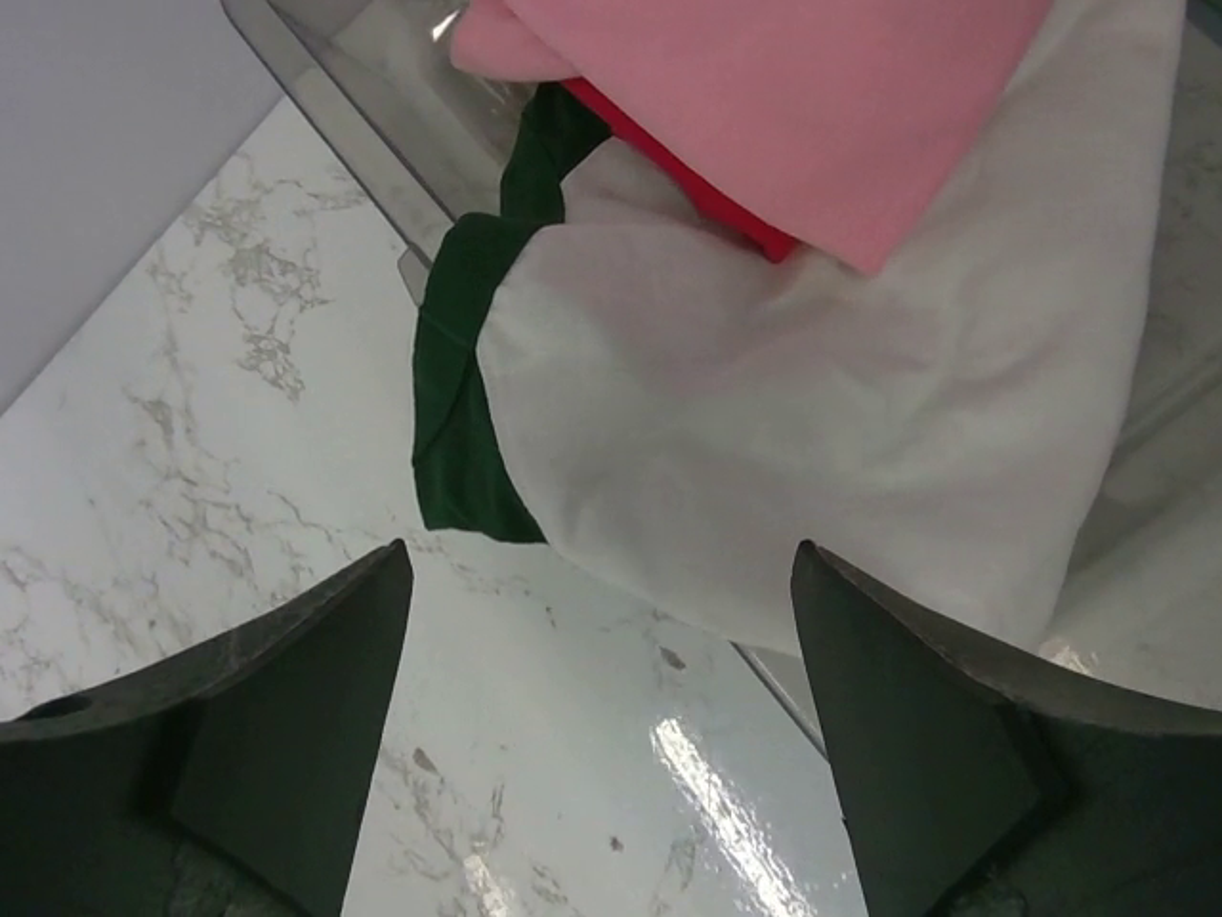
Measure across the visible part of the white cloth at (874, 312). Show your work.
Real span ~ 19.8 cm
Edges: (514, 266), (1136, 347)
Apparent span = sqrt((1136 - 514)**2 + (347 - 266)**2) = 627 px
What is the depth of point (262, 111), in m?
0.39
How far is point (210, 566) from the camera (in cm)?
38.7
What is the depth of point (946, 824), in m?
0.08
